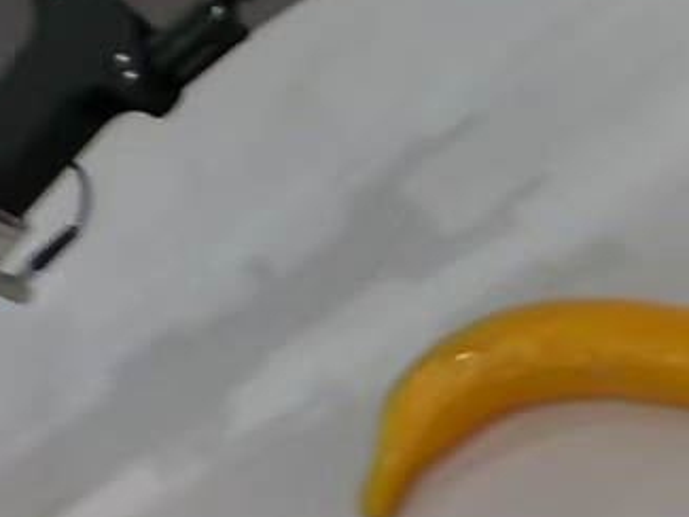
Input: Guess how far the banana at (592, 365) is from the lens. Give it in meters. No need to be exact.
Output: 0.48
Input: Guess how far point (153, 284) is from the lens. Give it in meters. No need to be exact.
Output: 0.68
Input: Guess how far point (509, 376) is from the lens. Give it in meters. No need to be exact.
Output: 0.50
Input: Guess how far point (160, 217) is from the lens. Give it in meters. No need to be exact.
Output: 0.72
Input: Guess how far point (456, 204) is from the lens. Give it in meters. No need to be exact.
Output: 0.62
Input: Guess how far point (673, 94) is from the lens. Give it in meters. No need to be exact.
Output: 0.62
